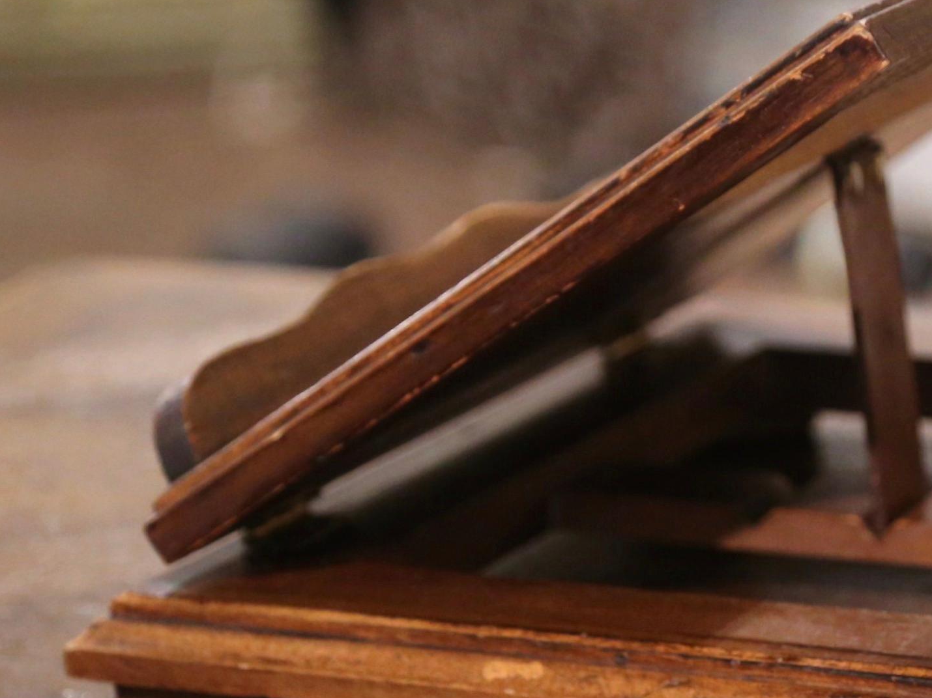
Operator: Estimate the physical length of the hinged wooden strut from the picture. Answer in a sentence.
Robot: It measures roughly 11 centimeters.
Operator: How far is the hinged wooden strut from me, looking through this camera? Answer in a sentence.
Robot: The camera is 111 centimeters from the hinged wooden strut.
